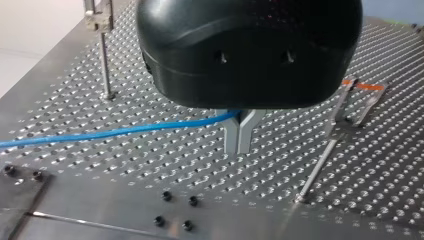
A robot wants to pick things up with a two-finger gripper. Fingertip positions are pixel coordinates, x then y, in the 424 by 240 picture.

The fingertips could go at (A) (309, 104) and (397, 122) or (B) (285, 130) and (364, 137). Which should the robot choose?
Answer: A

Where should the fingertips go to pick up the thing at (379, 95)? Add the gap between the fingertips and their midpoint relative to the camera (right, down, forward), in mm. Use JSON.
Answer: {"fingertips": [[319, 106], [388, 121]], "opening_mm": 63, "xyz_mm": [125, -12, 274]}

